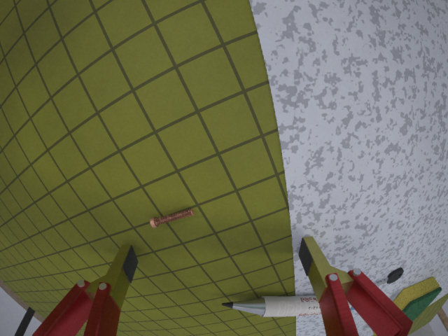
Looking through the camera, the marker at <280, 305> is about 149 millimeters away.
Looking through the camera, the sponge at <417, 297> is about 167 millimeters away.
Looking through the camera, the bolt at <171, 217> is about 120 millimeters away.
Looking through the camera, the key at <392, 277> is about 163 millimeters away.
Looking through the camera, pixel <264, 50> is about 87 millimeters away.
